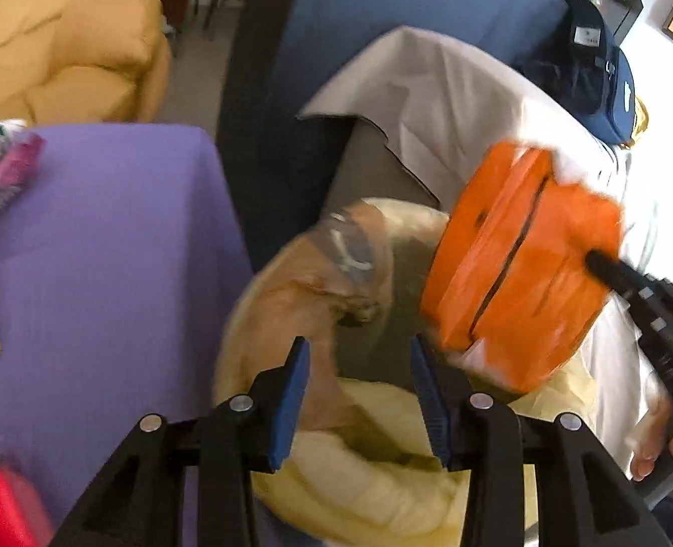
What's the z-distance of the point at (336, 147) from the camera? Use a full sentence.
Measured from the camera, the point at (336, 147) is 55 centimetres away.

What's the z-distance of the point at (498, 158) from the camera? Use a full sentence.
Measured from the camera, the point at (498, 158) is 16 centimetres away.

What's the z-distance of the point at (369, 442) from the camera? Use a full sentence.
Measured from the camera, the point at (369, 442) is 14 centimetres away.

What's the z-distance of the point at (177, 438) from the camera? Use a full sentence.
Measured from the camera, the point at (177, 438) is 7 centimetres away.

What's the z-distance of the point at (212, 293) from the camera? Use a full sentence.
Measured from the camera, the point at (212, 293) is 23 centimetres away.

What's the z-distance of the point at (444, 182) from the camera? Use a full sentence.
Measured from the camera, the point at (444, 182) is 35 centimetres away.

